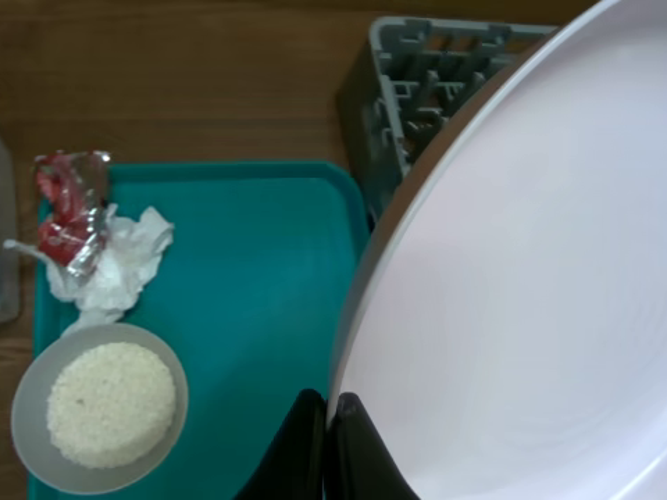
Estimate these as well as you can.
the depth at point (662, 456)? Roughly is fine.
16 centimeters
If you measured straight from point (216, 128) to point (541, 474) with a ruler, what would you get? Roughly is fine.
43 centimeters
distance from camera to point (177, 234)? Roughly is fine.
43 centimeters
Please report the distance between the lens and point (555, 357). Roughly is fine.
14 centimeters
